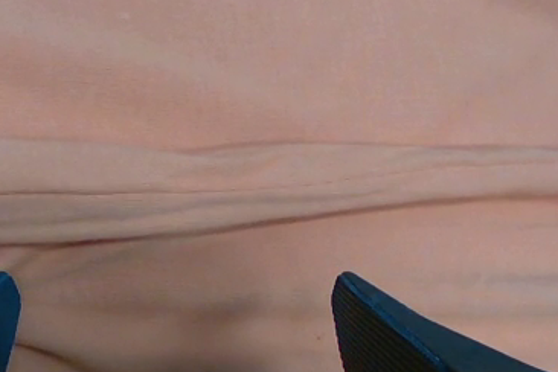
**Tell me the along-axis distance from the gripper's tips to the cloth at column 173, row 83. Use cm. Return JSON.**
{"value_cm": 6.5}

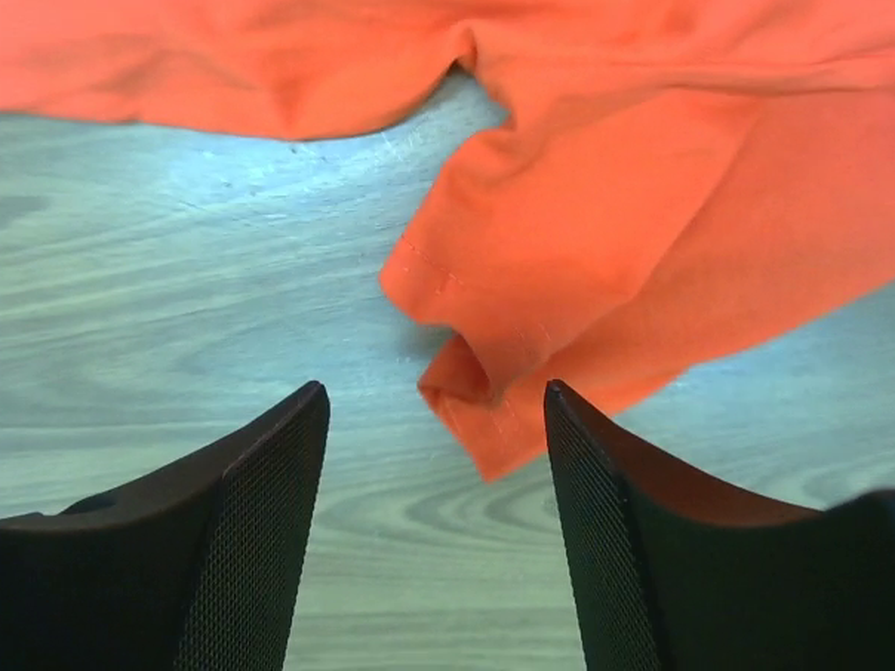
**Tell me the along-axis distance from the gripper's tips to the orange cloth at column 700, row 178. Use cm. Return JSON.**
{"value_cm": 5.6}

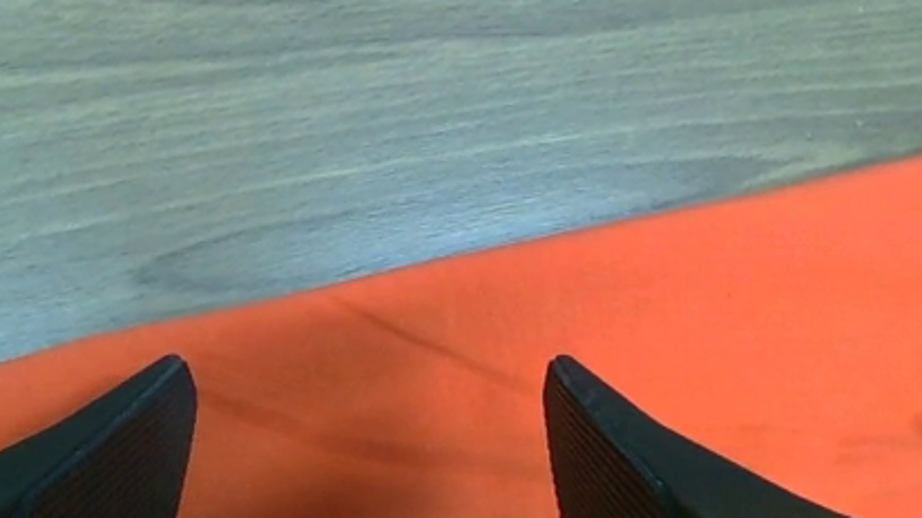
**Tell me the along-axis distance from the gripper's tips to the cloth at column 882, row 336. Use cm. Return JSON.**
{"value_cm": 4.4}

